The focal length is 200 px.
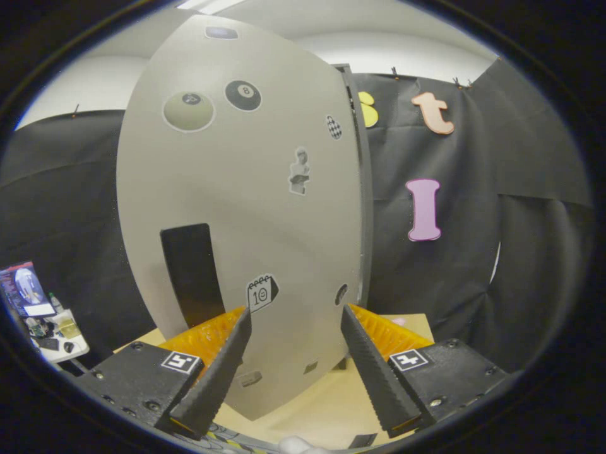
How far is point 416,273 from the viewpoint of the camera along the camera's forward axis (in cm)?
84.0

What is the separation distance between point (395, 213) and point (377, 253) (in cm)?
22.7

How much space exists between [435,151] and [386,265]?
661mm

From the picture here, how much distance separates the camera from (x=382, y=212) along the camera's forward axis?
0.864m

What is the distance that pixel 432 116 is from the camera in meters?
0.674

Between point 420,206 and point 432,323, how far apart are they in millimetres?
746

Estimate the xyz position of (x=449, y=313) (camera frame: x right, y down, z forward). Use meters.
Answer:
(0.814, 0.528, 0.781)

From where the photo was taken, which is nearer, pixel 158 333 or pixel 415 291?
pixel 158 333

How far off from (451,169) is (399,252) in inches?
20.38

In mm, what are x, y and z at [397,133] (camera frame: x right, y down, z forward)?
(448, -498, 775)

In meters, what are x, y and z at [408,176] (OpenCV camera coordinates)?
(0.476, -0.259, 0.795)

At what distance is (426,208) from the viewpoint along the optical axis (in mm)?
779

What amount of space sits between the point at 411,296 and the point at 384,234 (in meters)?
0.400

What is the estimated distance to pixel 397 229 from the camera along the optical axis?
2.783ft

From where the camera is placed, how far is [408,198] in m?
0.811

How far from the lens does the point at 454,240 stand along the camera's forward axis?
0.753 m

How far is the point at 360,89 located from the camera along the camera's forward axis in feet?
2.580

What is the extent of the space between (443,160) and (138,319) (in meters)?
1.939

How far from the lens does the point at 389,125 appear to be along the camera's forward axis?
78.1 centimetres
